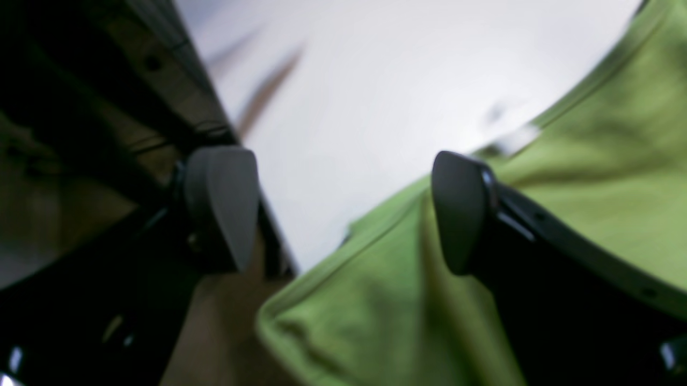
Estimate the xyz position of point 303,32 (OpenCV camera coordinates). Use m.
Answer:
(-0.033, -0.132, 0.241)

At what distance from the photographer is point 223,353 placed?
36.25 inches

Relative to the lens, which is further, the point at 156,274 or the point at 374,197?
the point at 374,197

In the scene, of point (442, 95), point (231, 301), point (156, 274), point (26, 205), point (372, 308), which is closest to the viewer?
point (156, 274)

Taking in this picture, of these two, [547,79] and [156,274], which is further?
[547,79]

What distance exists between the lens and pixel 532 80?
168mm

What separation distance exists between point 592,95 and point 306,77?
176mm

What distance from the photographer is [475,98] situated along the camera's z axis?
0.173m

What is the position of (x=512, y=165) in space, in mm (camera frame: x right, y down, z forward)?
(88, -14, 153)

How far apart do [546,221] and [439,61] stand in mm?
158

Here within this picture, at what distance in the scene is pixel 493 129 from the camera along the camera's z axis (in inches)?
6.38

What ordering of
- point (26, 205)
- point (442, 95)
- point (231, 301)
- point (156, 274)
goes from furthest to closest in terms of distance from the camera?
point (26, 205) > point (231, 301) > point (442, 95) > point (156, 274)

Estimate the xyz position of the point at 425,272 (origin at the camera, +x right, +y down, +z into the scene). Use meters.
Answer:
(0.039, 0.038, 0.140)

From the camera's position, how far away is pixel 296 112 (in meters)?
0.207

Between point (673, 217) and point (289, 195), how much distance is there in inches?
7.28

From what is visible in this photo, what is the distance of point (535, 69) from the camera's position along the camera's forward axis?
17.0 centimetres

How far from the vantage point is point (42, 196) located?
1.418 metres

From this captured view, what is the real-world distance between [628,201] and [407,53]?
0.489 ft

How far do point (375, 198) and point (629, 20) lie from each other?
0.182 metres

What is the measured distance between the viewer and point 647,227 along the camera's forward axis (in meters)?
0.127

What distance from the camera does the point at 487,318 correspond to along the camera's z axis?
12.7cm

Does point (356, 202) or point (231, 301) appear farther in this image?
point (231, 301)

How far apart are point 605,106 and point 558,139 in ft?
0.100
